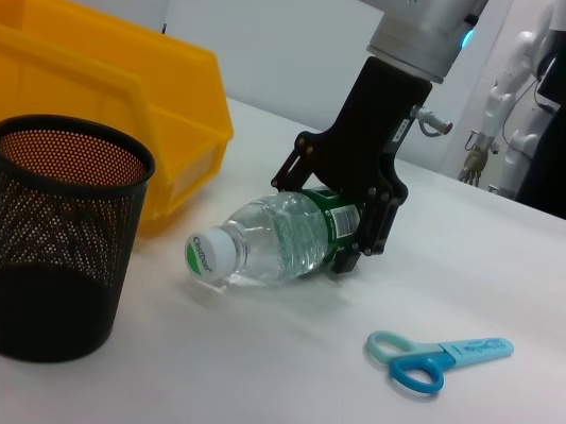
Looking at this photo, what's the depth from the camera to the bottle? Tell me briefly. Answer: Somewhere near 435 mm.
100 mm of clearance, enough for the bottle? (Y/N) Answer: Y
